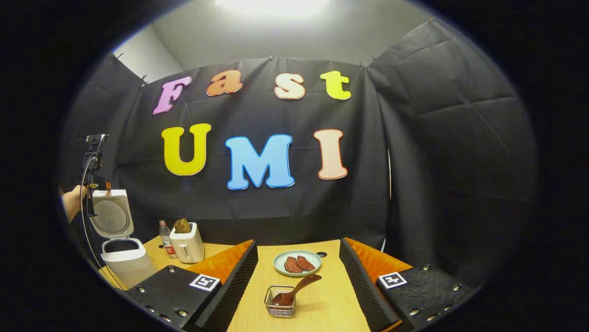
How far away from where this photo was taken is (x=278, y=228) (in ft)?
2.58

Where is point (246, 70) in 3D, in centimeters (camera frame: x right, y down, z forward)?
(-32.2, -72.6, 87.4)

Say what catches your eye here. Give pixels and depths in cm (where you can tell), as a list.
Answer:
- table (316, 311)
- plate (297, 263): 53.3 cm
- wire chopstick holder (280, 308)

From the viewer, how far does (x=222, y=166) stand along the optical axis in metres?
0.79

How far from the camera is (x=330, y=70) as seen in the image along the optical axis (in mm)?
942

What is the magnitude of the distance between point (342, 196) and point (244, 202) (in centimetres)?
52.0

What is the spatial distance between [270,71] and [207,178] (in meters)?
0.85

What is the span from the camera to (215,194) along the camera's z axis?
773mm

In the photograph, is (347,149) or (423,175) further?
(347,149)

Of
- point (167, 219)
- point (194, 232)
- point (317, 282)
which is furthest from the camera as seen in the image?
point (167, 219)

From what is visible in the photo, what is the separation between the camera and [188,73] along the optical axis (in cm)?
79.7

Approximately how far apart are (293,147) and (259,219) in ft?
1.52

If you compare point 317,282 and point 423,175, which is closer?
point 317,282

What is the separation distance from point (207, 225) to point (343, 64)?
152.4 cm

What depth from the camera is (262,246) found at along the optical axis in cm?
74.8

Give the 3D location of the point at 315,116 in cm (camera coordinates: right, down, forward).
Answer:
(12.0, -32.4, 88.1)

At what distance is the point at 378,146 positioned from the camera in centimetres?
86.7

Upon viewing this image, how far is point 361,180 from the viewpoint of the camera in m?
0.84
